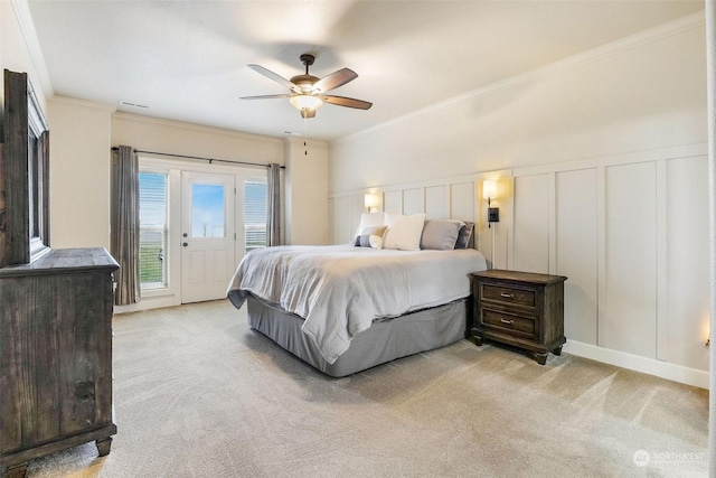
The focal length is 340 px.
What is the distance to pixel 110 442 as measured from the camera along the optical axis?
178 centimetres

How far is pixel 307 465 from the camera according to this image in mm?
1686

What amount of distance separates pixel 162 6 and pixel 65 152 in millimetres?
2894

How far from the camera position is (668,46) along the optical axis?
8.71ft

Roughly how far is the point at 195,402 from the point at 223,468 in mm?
777

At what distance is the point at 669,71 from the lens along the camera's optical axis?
2.66 metres

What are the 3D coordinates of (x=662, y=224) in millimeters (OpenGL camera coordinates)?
(2410, 115, -2688)

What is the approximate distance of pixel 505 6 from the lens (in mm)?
2402

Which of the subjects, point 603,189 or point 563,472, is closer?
point 563,472

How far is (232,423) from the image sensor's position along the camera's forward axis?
2.05m

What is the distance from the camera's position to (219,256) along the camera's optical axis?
5.66 meters

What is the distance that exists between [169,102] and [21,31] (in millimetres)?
1783

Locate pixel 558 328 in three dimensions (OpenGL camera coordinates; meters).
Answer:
(1.85, -0.82, -3.13)

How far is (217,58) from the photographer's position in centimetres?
317

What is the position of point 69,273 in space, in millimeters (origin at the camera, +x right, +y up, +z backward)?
(-1429, -172, -1687)

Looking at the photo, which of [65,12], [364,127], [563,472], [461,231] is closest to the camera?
[563,472]

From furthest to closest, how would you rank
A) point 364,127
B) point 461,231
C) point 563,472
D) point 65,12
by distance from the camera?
point 364,127
point 461,231
point 65,12
point 563,472

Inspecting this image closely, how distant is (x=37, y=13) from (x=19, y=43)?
0.83 ft

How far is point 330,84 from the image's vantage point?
9.59 ft

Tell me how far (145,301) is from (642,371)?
5837 mm

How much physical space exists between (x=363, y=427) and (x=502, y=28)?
306 centimetres

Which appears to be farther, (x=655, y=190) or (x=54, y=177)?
(x=54, y=177)

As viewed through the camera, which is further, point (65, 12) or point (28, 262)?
point (65, 12)
